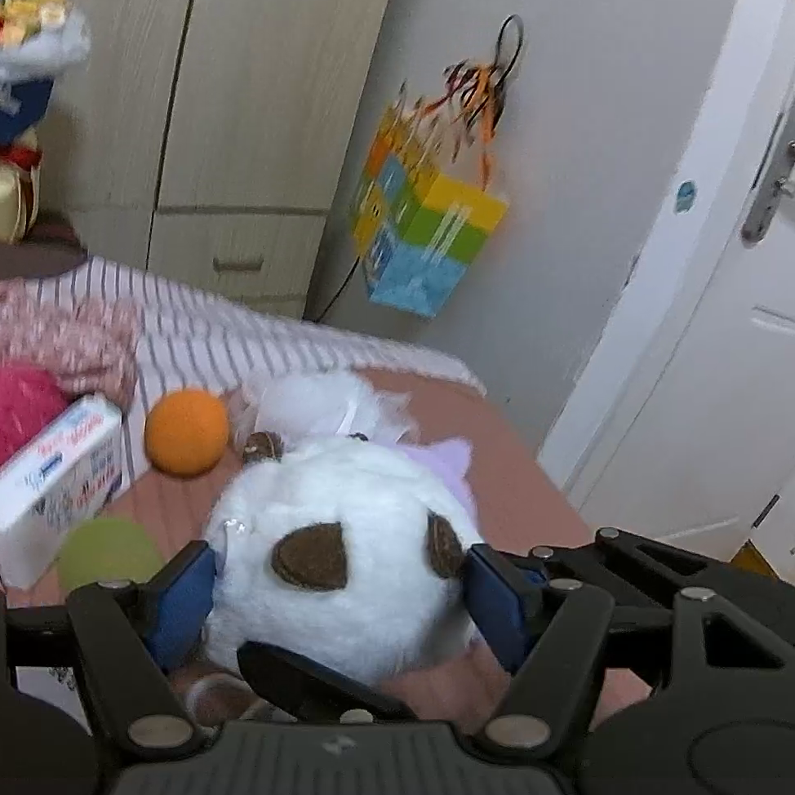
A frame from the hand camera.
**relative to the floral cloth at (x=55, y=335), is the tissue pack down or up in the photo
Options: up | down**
down

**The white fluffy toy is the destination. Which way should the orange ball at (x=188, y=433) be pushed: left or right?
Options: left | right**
right

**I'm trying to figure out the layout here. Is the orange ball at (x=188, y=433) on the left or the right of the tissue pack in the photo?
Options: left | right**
right

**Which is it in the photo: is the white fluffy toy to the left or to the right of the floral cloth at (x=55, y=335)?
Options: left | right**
right

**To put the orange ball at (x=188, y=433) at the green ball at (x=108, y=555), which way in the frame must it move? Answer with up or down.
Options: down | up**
down

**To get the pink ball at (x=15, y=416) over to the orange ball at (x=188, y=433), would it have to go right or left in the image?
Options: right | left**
right

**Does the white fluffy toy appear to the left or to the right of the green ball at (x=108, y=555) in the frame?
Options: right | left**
right

